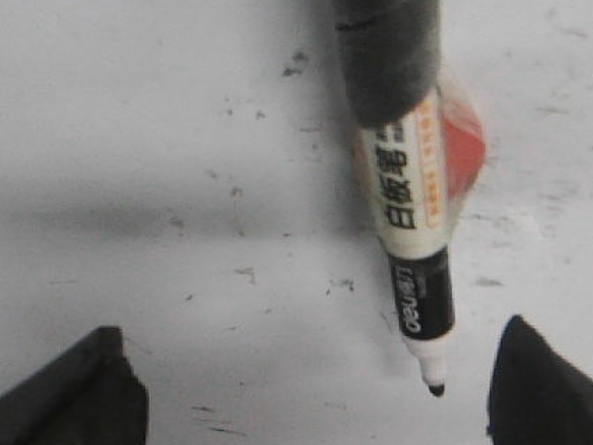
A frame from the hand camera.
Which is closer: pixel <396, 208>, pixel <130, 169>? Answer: Pixel <396, 208>.
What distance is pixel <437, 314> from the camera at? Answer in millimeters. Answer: ~163 mm.
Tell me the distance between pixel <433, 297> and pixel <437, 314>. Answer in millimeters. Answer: ~6 mm.
